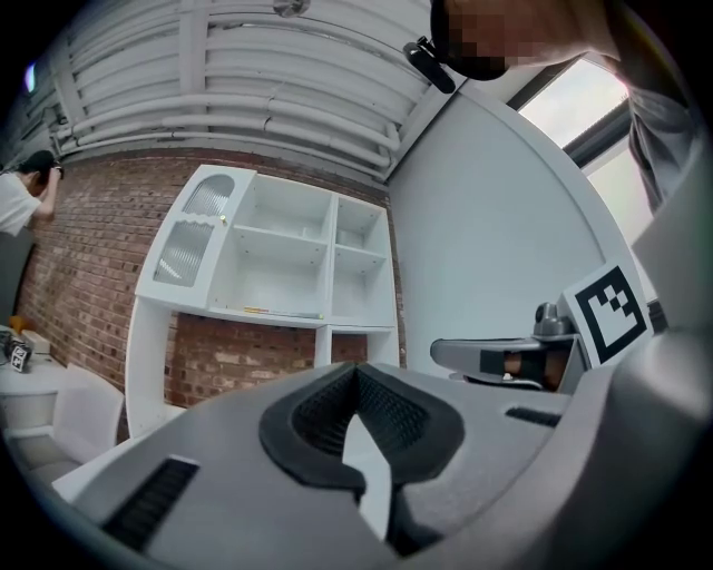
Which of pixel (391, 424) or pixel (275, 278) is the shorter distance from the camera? pixel (391, 424)
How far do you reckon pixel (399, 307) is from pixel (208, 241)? 1094 millimetres
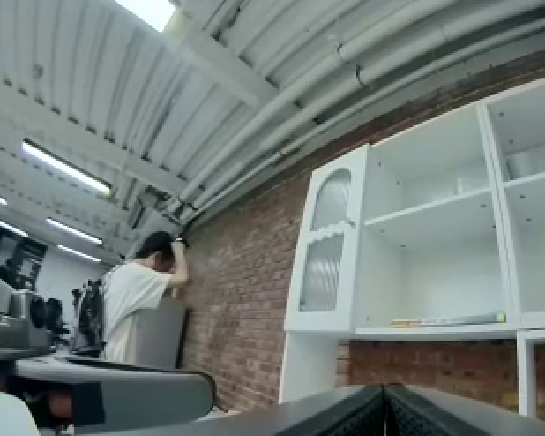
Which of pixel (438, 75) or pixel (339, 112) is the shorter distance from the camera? pixel (438, 75)
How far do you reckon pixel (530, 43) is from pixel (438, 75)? 498 millimetres
